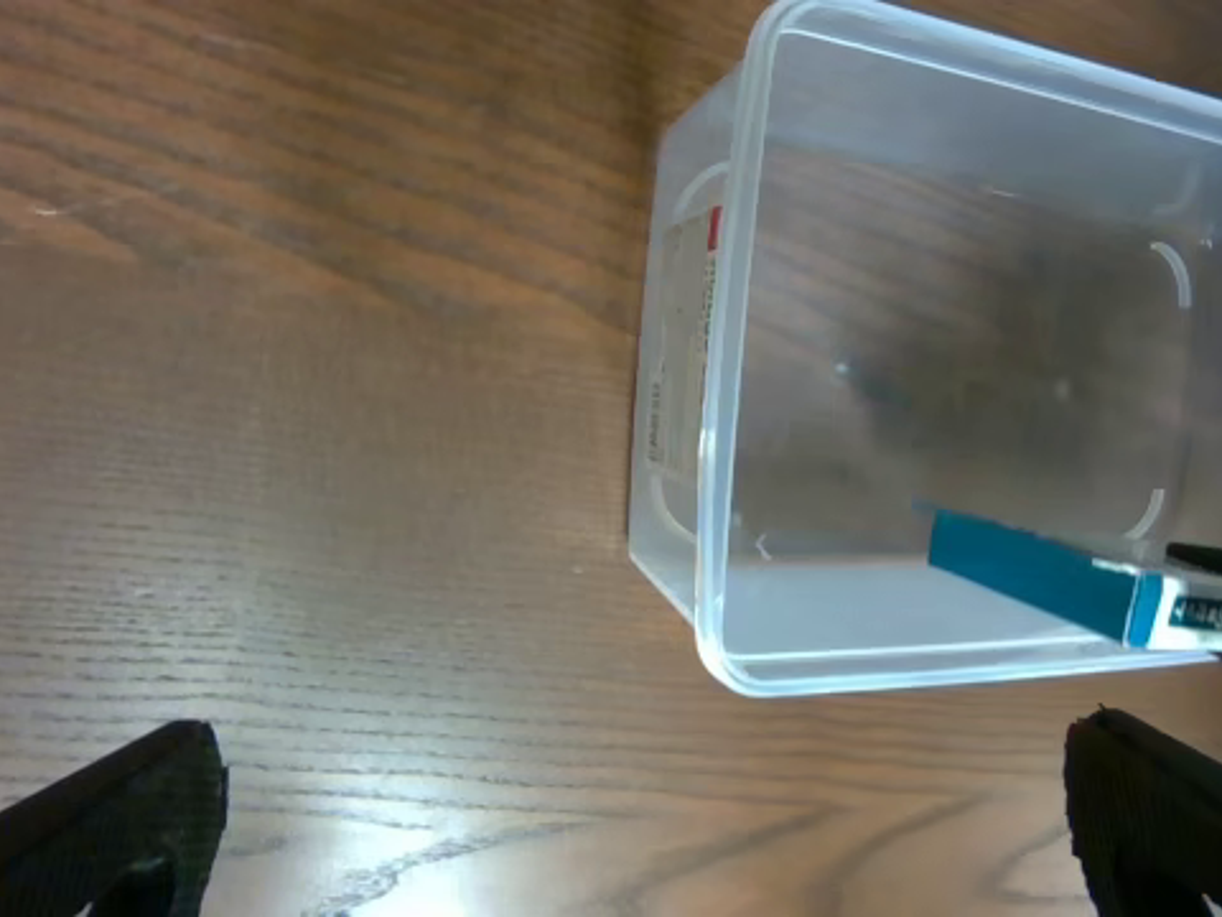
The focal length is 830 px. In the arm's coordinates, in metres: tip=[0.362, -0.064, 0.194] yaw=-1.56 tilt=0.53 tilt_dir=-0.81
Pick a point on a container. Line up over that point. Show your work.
Container: at (1055, 296)
Going straight down, the gripper lands at: (436, 499)
Offset right in the picture: about 0.272 m
Offset up in the picture: about 0.079 m
Picture right, in the arm's axes = (cos(yaw), sin(yaw)) = (cos(-1.56), sin(-1.56)) = (0.011, -1.000)
Picture up, in the arm's axes = (-sin(yaw), cos(yaw)) = (1.000, 0.011)
Move = offset right * picture right + offset up * picture up = 0.272 * (0.011, -1.000) + 0.079 * (1.000, 0.011) = (0.082, -0.271) m
Target = tip + move = (0.362, -0.064) + (0.082, -0.271) = (0.444, -0.335) m
Length of the move = sqrt(0.082^2 + (-0.271)^2) = 0.283 m
Lined up to begin with (within 0.02 m)? 0.283 >= 0.02, so no
